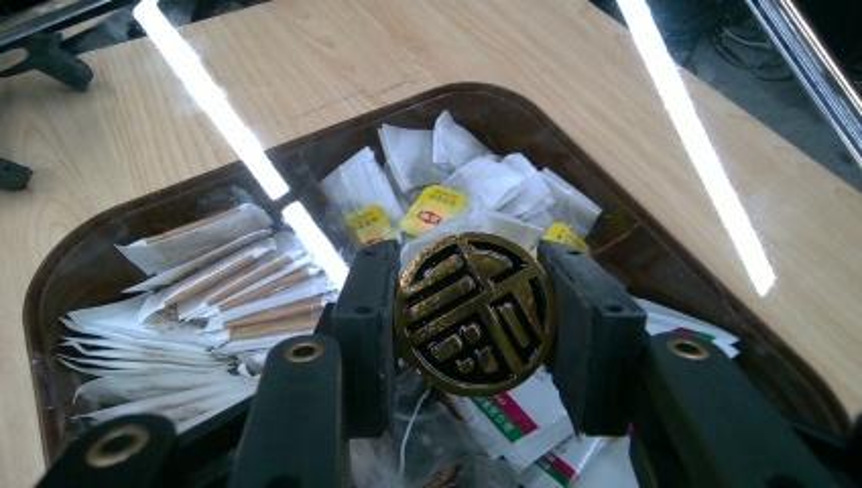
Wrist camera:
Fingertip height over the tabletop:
13.1 cm
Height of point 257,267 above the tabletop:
3.7 cm
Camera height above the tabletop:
22.9 cm
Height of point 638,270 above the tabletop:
3.6 cm
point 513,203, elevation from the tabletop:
4.8 cm
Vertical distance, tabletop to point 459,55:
0.0 cm
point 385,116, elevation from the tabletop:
5.8 cm
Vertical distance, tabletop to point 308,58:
0.0 cm
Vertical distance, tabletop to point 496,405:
3.9 cm
